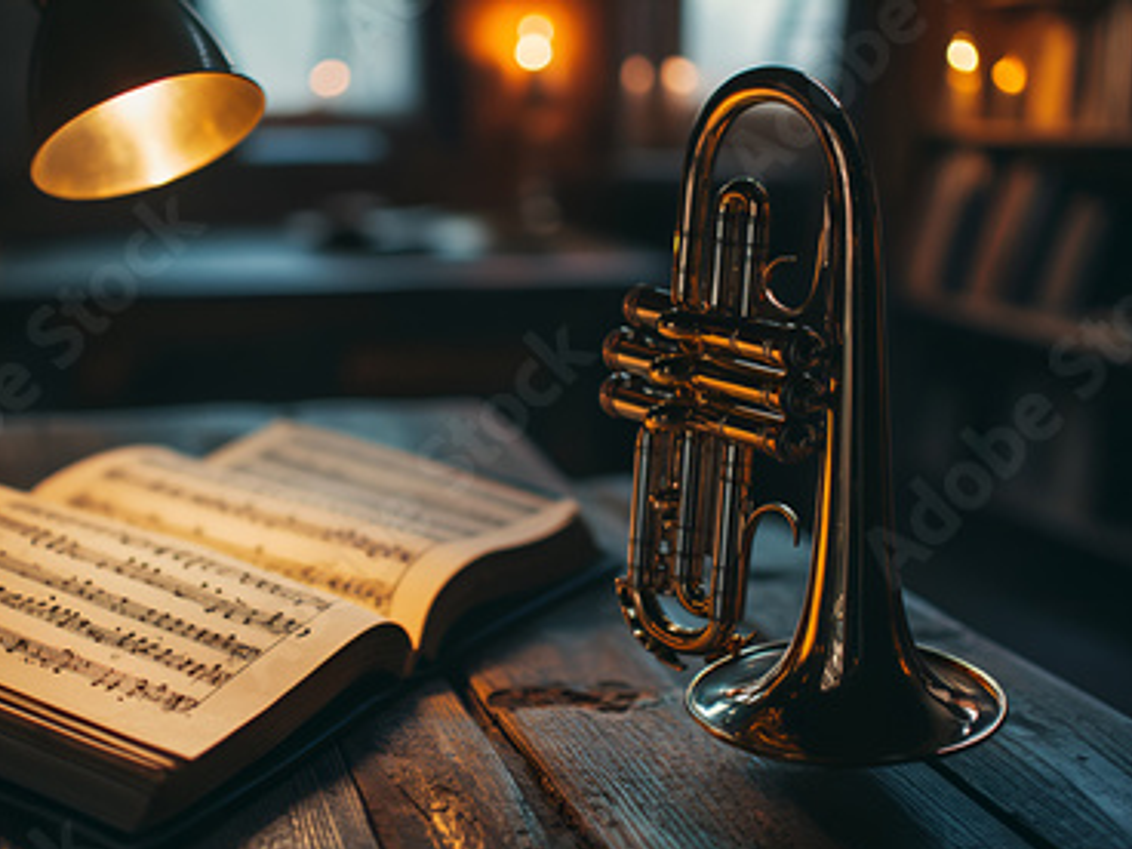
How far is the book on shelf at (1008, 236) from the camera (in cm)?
285.4
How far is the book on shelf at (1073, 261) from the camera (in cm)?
268.8
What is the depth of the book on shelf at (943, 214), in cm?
304.9
